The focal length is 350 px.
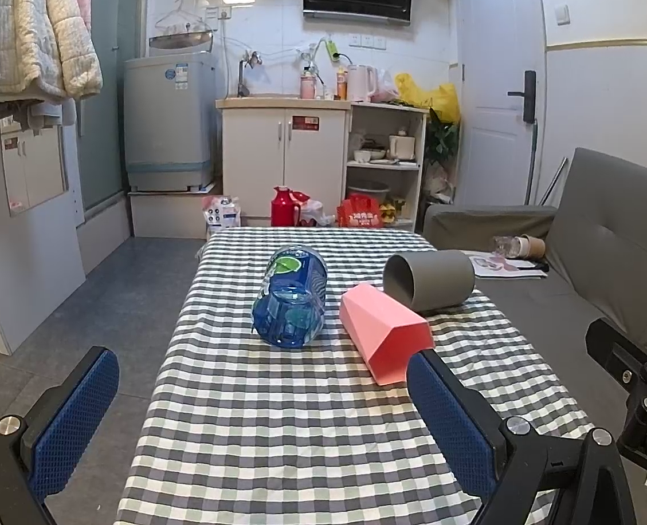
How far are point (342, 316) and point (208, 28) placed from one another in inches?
89.93

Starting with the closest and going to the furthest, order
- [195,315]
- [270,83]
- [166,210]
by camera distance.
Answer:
[195,315] → [166,210] → [270,83]

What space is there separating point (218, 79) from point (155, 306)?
145.5 centimetres

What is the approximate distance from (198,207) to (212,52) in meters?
1.04

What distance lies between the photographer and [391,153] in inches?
81.02

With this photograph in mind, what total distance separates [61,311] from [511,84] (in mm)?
2324

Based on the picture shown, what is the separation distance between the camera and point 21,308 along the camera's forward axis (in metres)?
0.89

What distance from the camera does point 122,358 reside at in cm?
95.0

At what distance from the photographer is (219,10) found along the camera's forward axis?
1807mm

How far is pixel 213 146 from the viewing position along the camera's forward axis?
1.90 m

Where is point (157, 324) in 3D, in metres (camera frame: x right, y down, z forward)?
(-0.584, 0.230, 1.148)

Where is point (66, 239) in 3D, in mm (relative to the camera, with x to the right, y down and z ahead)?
(-1056, -92, 1182)

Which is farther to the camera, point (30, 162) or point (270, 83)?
point (270, 83)

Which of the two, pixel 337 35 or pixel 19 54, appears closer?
pixel 19 54

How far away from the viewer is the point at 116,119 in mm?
1593

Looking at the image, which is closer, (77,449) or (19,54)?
(77,449)

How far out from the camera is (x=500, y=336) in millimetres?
369

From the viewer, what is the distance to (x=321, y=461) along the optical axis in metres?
0.22

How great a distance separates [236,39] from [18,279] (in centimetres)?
190.8

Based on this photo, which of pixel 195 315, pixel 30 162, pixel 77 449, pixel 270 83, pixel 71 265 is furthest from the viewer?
pixel 270 83

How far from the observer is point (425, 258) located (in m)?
0.39

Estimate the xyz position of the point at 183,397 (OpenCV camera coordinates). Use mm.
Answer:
(-109, 111, 253)

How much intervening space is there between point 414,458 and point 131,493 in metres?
0.19
